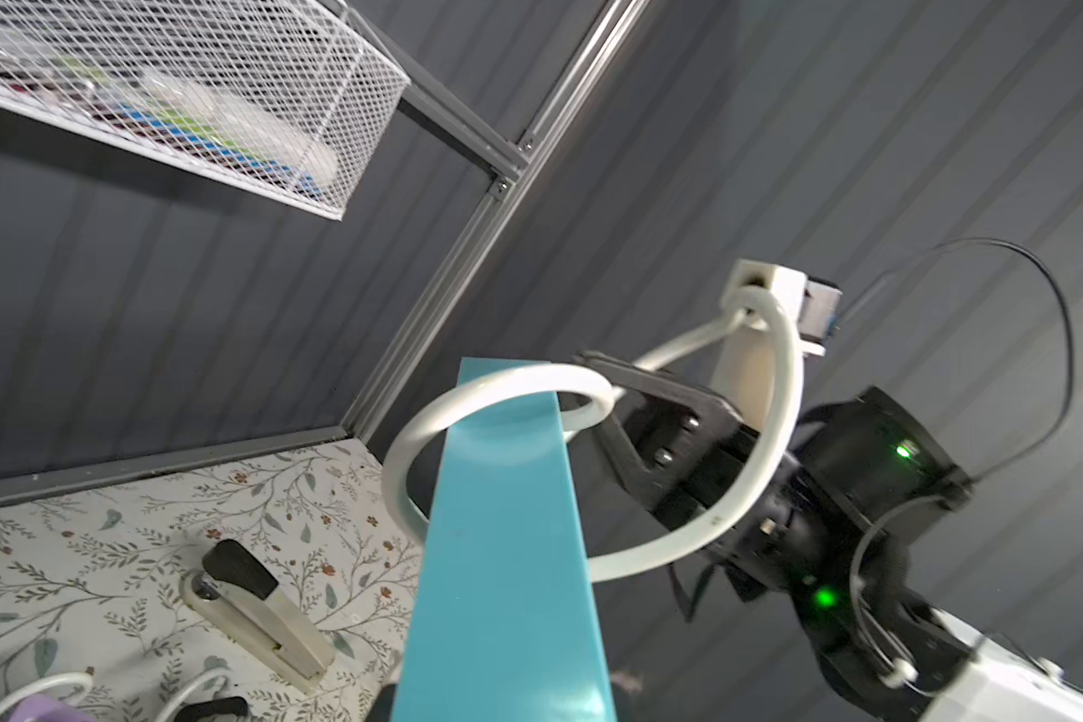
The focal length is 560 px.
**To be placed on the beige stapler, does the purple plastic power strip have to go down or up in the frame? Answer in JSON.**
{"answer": "up"}

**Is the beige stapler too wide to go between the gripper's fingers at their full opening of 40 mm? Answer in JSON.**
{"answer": true}

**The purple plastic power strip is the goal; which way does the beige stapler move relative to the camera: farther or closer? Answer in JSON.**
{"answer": "closer"}

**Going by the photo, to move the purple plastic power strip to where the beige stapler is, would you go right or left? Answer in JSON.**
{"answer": "right"}

